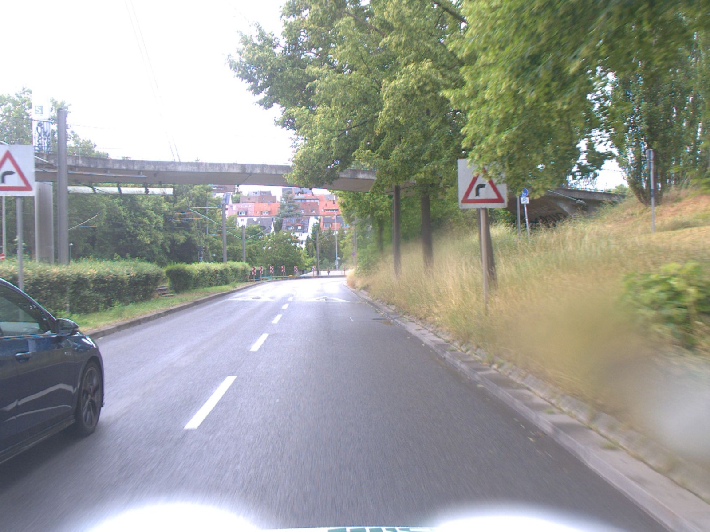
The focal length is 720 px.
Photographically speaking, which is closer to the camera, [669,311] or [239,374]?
[669,311]

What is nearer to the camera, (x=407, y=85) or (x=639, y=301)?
(x=639, y=301)

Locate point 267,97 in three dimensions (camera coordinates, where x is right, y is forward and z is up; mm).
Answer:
(-2661, 21776, 4896)

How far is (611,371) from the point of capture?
6.57m

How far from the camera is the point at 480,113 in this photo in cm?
1084

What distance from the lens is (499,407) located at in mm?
7367

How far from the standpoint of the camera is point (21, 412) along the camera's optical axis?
4.97 metres

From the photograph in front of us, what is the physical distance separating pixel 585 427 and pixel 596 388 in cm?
48

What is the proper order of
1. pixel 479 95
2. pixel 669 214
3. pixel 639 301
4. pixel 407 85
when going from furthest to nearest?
1. pixel 669 214
2. pixel 407 85
3. pixel 479 95
4. pixel 639 301

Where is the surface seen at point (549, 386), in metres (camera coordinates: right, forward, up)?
(2.05, 7.58, -1.21)

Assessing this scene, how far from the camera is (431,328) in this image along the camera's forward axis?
14.8 metres

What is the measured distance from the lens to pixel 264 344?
13141 mm

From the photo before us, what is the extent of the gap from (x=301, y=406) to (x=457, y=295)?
23.6ft

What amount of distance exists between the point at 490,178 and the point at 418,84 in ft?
7.09

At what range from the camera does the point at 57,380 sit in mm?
5478

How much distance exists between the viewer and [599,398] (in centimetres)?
654

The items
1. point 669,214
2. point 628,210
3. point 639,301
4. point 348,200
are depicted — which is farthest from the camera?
point 348,200

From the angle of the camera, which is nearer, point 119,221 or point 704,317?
point 704,317

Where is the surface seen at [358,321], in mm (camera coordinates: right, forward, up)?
(81, 17896, -1328)

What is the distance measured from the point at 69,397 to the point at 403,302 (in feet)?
52.4

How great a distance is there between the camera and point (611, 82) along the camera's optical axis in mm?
10714

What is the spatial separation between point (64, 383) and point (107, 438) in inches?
31.7

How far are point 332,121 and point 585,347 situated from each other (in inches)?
471
